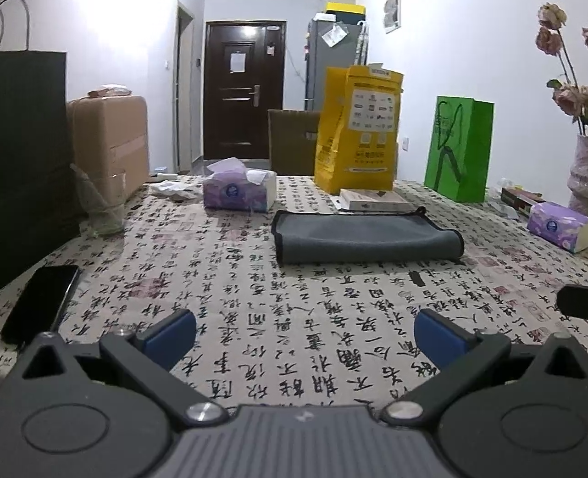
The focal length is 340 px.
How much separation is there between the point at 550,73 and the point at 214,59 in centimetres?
454.4

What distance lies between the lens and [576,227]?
49.8cm

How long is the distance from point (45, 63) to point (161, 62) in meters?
2.982

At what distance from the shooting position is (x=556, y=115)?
813mm

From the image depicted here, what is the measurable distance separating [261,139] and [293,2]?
6.922 feet

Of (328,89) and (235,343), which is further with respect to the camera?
(328,89)

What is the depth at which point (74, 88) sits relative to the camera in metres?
1.986

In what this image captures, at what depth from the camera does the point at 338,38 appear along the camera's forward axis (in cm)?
289.2

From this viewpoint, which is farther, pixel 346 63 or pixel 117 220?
pixel 346 63

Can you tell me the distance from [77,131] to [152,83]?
2613mm

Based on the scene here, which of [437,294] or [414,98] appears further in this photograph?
[414,98]

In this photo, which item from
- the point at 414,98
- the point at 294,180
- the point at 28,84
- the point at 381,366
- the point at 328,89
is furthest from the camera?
the point at 414,98

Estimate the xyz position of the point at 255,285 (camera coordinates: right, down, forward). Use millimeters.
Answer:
(-47, 56, 415)

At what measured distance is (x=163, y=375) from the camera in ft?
0.237

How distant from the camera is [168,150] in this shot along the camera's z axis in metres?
3.417

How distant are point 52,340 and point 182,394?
4.6 centimetres

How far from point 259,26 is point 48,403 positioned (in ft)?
16.907

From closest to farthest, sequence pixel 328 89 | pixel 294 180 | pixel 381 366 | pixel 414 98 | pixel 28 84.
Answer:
pixel 381 366
pixel 28 84
pixel 328 89
pixel 294 180
pixel 414 98

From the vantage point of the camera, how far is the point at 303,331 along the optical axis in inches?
13.34

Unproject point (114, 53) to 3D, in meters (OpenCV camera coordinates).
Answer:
(-1.504, -1.510, 2.249)

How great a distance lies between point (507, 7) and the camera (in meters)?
0.927

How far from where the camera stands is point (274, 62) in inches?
171.70

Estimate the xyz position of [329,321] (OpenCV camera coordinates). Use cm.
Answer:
(3.7, 8.7, 35.4)
